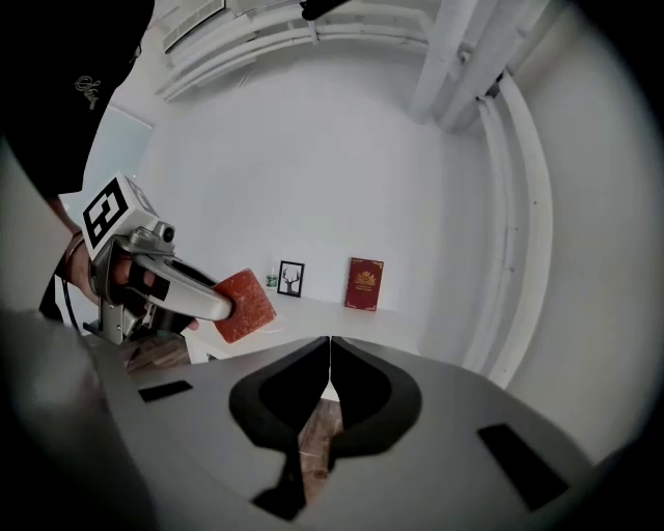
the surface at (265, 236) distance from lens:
37 inches
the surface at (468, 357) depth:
28 inches
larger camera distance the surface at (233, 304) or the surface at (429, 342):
The surface at (429, 342)
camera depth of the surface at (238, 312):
6 inches
